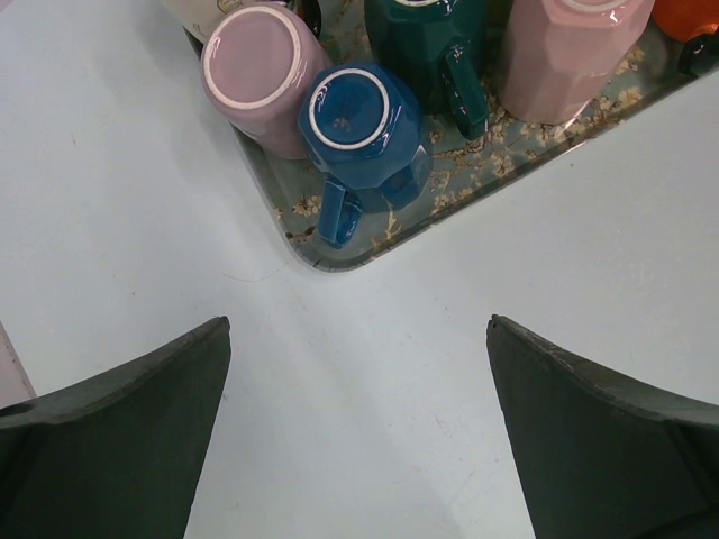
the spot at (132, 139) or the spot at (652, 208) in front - The spot at (652, 208).
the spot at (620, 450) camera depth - 7.2 centimeters.
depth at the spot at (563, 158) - 33.2 centimeters.
